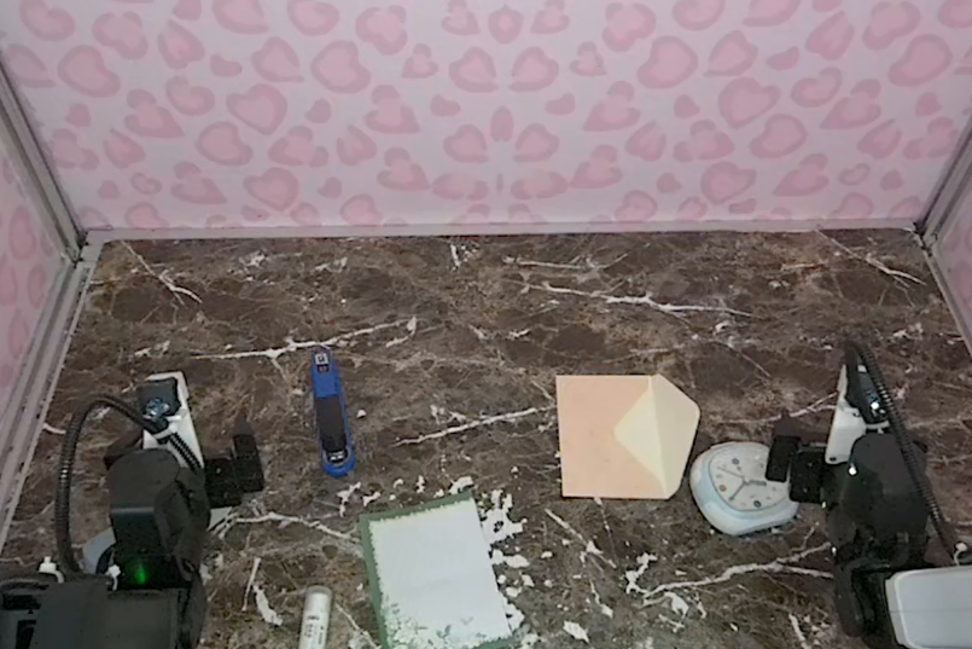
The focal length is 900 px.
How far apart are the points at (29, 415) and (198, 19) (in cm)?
51.0
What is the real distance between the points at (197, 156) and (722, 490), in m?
0.761
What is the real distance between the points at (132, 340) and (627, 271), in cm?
63.6
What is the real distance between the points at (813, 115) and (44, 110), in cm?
95.7
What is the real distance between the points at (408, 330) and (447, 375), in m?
0.084
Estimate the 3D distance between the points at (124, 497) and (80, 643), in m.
0.233
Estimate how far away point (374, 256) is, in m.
1.209
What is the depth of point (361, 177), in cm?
120.1
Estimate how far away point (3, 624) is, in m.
0.516
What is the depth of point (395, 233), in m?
1.234
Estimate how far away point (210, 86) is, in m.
1.097
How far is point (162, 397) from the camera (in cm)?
78.9
